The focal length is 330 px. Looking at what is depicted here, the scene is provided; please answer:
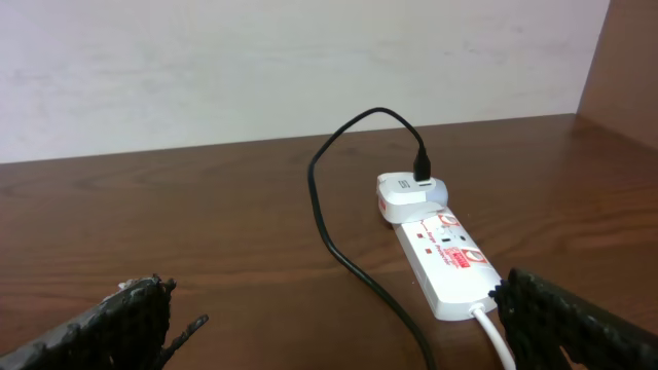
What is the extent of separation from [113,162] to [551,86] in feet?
2.666

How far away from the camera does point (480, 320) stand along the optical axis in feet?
0.862

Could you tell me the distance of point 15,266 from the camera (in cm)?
36.1

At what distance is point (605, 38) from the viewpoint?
0.582 m

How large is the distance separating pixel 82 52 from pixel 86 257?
33.9 cm

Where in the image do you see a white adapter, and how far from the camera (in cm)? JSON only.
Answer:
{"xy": [409, 195], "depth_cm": 34.3}

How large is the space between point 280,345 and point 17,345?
0.221m

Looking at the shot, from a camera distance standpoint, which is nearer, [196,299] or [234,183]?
[196,299]

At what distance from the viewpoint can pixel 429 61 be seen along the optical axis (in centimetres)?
58.0

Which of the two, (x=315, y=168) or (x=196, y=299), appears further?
(x=315, y=168)

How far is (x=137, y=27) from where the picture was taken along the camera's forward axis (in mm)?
504

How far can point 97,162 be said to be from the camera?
1.887 ft

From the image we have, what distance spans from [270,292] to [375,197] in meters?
0.193

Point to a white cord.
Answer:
(495,337)

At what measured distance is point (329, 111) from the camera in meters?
0.608

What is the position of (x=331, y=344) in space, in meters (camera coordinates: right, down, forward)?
(0.005, 0.129, 0.265)

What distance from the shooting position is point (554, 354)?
8.0 centimetres

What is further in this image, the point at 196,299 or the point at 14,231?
the point at 14,231

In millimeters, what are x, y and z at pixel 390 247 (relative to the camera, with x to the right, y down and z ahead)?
(69, 68, 358)
